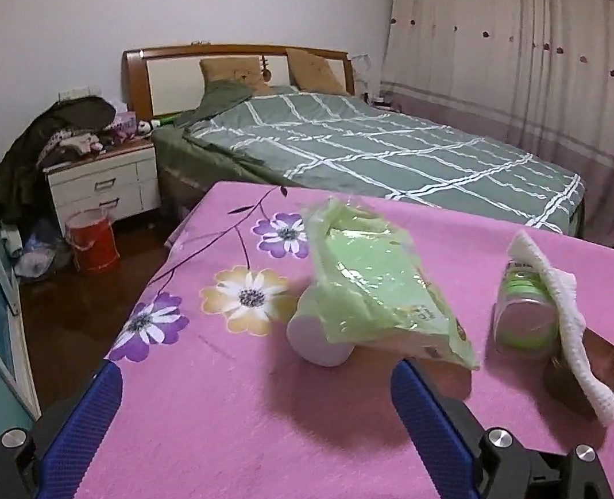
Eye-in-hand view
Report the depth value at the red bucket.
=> ~1.41 meters.
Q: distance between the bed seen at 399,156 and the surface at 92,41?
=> ~1.78 meters.
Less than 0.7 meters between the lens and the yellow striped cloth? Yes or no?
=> Can't see any yellow striped cloth.
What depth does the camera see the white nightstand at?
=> ~1.55 meters.
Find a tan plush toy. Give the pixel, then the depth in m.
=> No tan plush toy visible.
